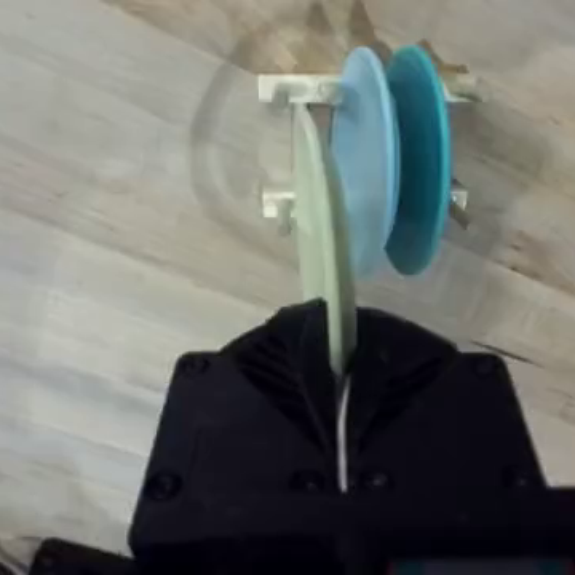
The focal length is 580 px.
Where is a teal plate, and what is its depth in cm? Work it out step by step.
Pixel: (422, 160)
Edges: (418, 47), (418, 272)
Apparent span = 272 - 47 = 225 px
Actual span ~ 10.3 cm
Distance = focal length * actual span / apparent span = 580 * 10.3 / 225 = 26.6 cm
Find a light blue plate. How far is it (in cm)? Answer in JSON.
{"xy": [366, 152], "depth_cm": 27.9}
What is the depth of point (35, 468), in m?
0.429
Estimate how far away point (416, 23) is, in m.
0.336
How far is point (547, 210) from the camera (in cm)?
38.4
